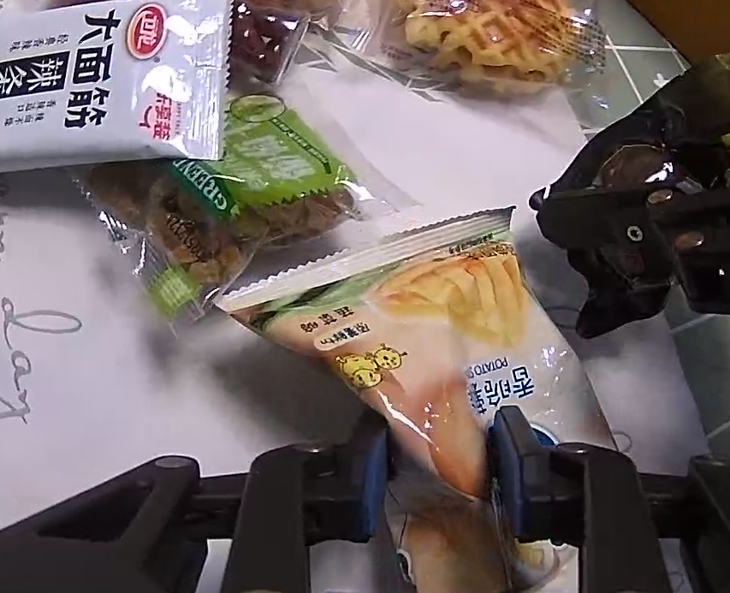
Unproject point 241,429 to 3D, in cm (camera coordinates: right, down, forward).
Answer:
(-3.6, 3.8, 17.9)

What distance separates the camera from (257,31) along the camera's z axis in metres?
0.20

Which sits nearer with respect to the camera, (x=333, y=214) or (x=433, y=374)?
(x=433, y=374)

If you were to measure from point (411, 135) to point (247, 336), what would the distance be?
97mm

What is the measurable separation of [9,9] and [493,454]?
22.3 cm

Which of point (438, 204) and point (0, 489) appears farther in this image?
point (438, 204)

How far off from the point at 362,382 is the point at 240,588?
7.3cm

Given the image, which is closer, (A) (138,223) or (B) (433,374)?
(B) (433,374)

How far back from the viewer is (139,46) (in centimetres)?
17.3

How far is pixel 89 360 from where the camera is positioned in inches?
6.75

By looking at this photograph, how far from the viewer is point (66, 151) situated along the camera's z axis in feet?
0.55

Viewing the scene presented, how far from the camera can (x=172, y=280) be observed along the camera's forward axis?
0.544ft

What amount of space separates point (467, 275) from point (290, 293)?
0.147 feet

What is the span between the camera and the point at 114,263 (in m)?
0.18

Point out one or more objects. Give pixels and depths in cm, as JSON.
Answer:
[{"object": "white spicy-strip pack", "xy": [44, 91], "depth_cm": 16.7}, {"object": "pale potato-stick bag", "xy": [447, 349], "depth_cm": 14.6}]

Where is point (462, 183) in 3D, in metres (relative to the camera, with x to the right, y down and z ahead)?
(0.035, -0.041, 0.229)

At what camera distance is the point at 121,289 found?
0.18 metres

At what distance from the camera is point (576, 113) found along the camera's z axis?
259 mm
